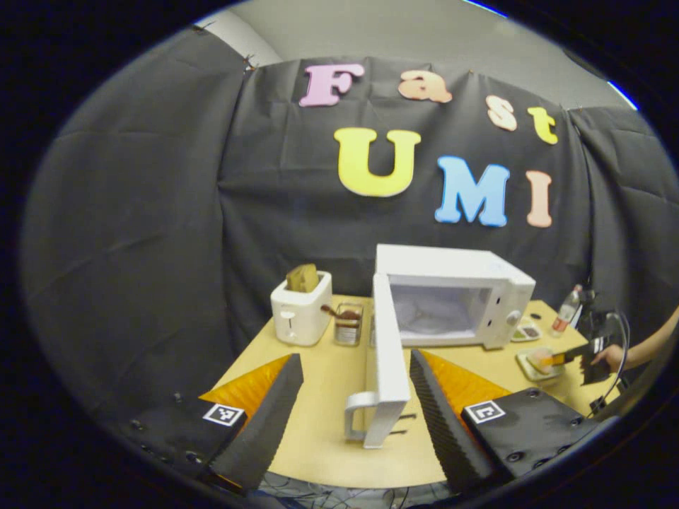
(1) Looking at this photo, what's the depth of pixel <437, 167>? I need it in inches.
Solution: The depth is 31.7 inches.
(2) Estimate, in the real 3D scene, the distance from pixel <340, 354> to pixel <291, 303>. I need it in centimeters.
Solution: Somewhere around 21.8 centimeters.
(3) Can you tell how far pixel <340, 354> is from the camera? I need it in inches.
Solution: Looks like 22.7 inches.
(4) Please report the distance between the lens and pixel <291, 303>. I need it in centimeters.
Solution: 54.6 centimeters or so.
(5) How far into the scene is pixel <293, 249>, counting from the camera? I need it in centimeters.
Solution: 88.4 centimeters or so.
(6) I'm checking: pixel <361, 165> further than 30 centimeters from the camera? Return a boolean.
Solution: true
